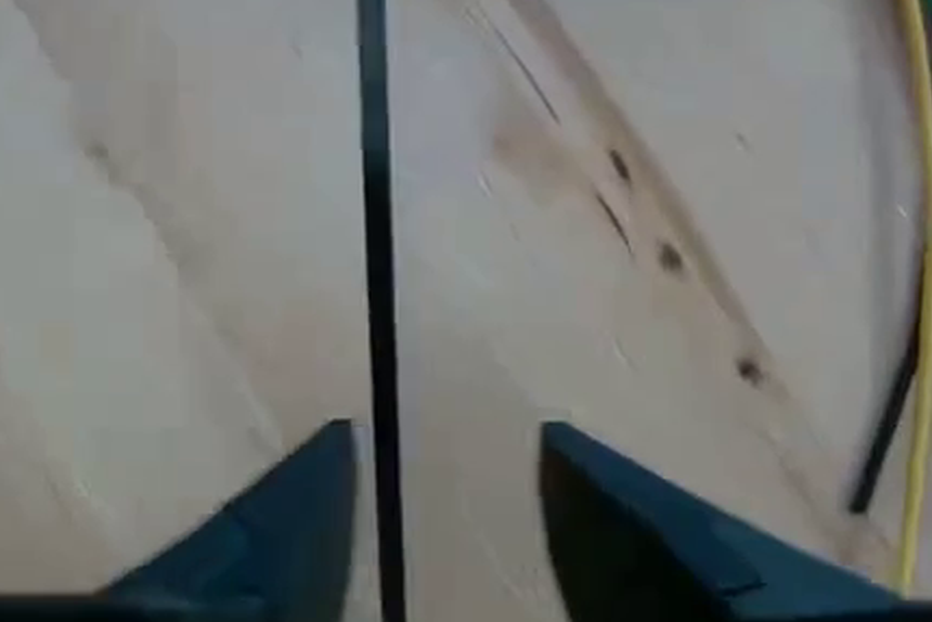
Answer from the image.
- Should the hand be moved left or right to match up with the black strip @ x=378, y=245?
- Left.
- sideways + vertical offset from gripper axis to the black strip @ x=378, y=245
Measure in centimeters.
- Left 1.2 cm; up 2.2 cm.
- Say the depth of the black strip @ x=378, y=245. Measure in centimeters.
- About 14.4 cm.
